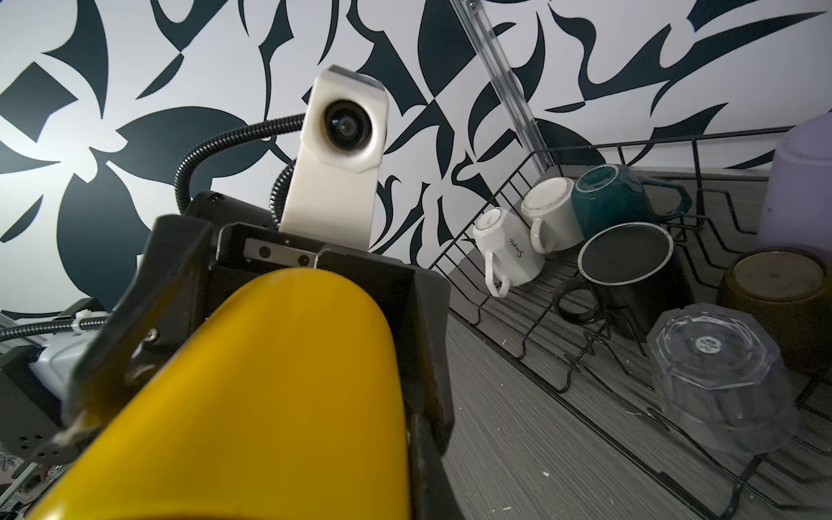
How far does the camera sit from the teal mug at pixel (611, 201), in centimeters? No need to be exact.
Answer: Approximately 34 centimeters.
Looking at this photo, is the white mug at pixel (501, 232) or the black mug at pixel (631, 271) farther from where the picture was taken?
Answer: The white mug is deeper.
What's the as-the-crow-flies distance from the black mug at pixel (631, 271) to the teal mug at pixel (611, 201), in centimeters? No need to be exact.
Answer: Looks like 11 centimeters.
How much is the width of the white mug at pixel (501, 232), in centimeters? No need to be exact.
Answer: My estimate is 7 centimeters.
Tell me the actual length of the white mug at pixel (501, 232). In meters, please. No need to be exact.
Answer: I'd say 0.12 meters.
